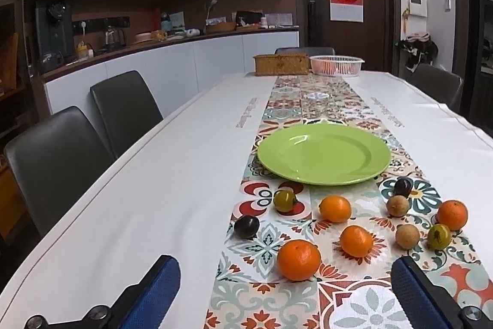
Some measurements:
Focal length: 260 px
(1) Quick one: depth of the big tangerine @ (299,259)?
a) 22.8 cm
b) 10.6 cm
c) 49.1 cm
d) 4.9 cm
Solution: a
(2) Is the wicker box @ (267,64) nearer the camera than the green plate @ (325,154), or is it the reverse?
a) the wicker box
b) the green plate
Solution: b
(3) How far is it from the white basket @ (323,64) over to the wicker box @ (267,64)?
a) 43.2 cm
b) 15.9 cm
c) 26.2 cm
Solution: c
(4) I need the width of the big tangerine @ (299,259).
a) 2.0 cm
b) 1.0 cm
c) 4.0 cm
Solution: c
